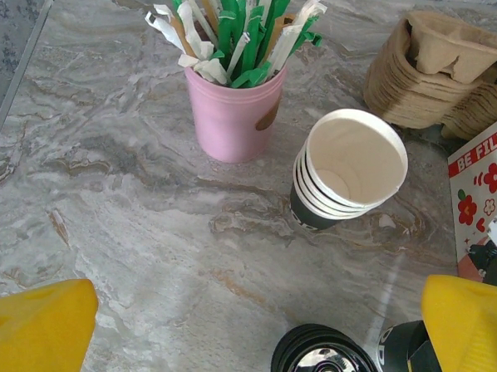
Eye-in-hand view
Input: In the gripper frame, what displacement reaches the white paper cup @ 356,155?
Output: Move the gripper 10.3 cm to the right, 5.7 cm down and 24.3 cm forward.
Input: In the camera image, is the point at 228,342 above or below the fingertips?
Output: The point at 228,342 appears below the fingertips in the camera image.
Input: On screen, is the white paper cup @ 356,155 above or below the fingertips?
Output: In the image, the white paper cup @ 356,155 is above the fingertips.
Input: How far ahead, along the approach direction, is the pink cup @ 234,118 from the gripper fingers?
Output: Close to 26.2 cm.
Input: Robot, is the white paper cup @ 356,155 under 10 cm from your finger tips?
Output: No.
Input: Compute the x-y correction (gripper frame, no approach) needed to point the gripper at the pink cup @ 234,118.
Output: To line the gripper up with the pink cup @ 234,118 in its own frame, it should move 2.3 cm to the left and 2.3 cm down.
